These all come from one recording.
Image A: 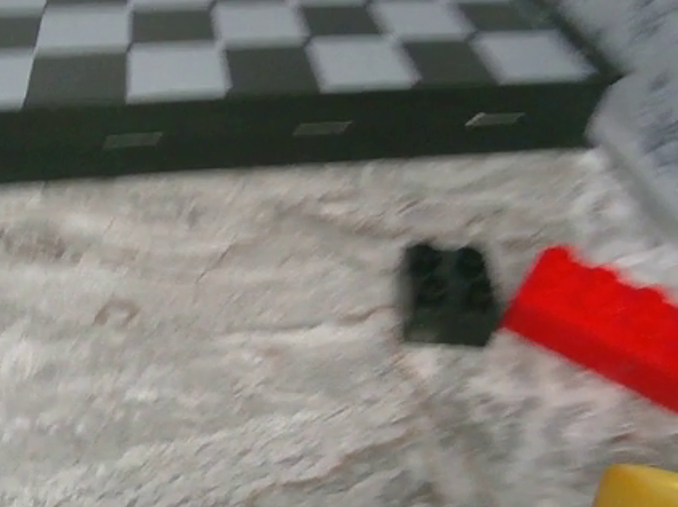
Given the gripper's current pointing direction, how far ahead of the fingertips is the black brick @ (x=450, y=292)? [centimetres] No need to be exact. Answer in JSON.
{"value_cm": 12}
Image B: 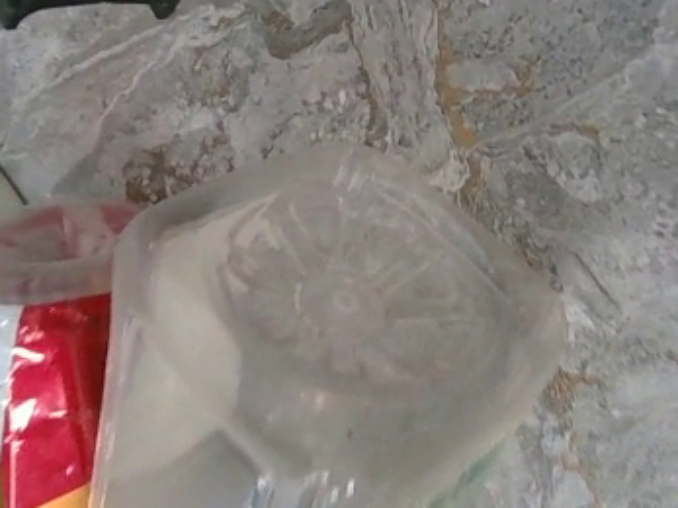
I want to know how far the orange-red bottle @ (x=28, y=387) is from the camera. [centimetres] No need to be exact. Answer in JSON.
{"value_cm": 16}
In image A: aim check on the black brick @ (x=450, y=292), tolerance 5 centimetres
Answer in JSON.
{"value": false}
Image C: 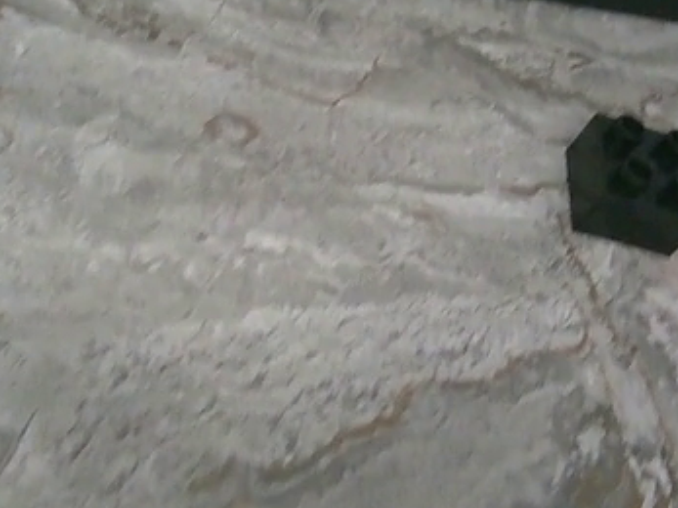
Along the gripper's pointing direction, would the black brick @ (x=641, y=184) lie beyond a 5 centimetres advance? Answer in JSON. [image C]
{"value": true}
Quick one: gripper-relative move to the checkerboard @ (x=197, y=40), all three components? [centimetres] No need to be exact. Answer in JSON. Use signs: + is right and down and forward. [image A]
{"right_cm": -4, "down_cm": -4, "forward_cm": 23}
